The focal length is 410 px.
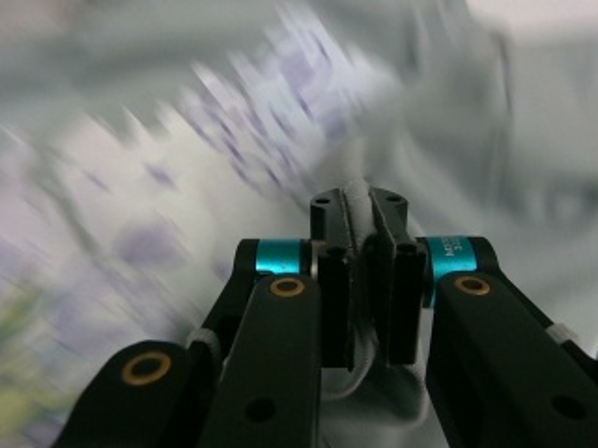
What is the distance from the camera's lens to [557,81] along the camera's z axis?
21.4 cm

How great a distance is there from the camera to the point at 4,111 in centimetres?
18.7

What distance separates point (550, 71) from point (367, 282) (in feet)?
0.644

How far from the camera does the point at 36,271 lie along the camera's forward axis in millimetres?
153

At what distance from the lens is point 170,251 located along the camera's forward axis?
0.159 metres

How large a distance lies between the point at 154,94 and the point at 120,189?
0.054 m

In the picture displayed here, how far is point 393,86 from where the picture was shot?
0.206 meters

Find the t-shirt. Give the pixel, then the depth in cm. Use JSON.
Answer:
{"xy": [574, 120], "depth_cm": 20.2}

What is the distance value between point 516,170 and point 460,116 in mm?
38

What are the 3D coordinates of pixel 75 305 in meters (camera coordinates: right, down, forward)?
(-0.080, 0.029, 0.149)

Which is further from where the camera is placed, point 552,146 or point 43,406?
point 552,146

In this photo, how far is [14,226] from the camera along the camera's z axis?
161 mm

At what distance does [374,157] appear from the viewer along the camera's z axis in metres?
0.185

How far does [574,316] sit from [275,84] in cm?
16.7

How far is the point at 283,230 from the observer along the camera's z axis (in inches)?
6.53

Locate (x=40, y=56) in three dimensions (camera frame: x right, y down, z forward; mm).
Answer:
(-127, -82, 203)

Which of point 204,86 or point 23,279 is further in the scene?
point 204,86

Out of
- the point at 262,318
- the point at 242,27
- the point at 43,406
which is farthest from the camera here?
the point at 242,27
